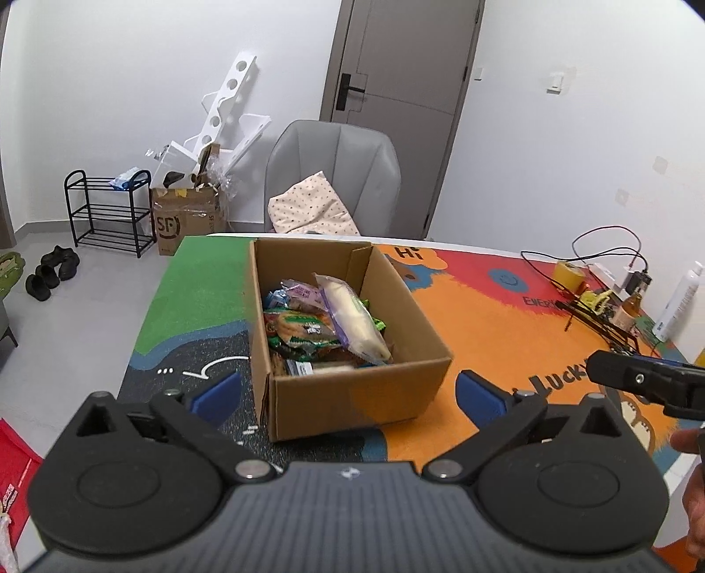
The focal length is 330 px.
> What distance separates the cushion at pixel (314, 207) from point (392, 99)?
46.3 inches.
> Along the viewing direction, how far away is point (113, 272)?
61.6 inches.
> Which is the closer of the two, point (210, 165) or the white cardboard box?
The camera can't see the white cardboard box from here.
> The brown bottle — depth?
20.8 inches.
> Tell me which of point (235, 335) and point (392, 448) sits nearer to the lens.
Point (392, 448).
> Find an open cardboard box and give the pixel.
(353, 397)
